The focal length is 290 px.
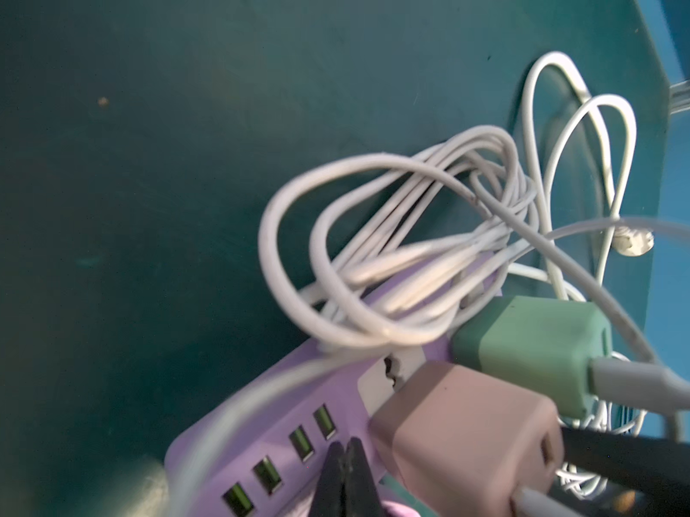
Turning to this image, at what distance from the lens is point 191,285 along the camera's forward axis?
9.5 centimetres

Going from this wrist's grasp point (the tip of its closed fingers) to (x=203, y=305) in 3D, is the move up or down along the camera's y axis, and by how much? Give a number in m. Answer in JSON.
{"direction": "up", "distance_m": 0.043}

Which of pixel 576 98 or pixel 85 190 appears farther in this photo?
pixel 576 98

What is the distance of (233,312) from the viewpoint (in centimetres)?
10.2

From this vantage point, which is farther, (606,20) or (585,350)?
(606,20)

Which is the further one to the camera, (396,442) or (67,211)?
(396,442)

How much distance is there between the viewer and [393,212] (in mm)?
139

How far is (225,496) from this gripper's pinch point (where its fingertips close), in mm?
38

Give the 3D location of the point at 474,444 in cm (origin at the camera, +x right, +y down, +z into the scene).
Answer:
(4.1, 5.6, 8.8)

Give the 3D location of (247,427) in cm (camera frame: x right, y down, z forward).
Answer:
(-3.3, 5.3, 9.4)

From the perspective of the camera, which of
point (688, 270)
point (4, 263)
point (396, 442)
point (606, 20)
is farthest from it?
point (688, 270)

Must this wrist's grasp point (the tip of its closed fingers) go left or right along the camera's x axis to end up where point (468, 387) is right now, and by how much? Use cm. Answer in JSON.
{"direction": "right", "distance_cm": 4.7}

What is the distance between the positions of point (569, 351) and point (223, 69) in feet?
0.501

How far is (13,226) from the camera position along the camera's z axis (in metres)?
0.073

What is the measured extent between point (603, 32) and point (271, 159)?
36.0cm

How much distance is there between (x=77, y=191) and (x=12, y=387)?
0.050 meters

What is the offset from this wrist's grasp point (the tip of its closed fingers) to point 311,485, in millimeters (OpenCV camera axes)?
(-12, 17, 5)

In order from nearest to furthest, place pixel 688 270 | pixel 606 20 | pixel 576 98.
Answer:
pixel 576 98, pixel 606 20, pixel 688 270

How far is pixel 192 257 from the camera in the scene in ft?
0.312

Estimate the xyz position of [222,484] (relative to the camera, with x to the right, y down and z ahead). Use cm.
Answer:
(-3.8, 6.5, 8.4)

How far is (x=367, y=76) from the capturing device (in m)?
0.133

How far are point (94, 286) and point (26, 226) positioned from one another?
0.019m

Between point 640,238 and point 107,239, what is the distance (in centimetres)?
46.4

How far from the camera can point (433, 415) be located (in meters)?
0.102

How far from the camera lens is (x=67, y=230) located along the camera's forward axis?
78 mm

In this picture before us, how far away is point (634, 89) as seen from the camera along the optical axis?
352 mm

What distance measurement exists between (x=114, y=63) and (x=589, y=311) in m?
0.180
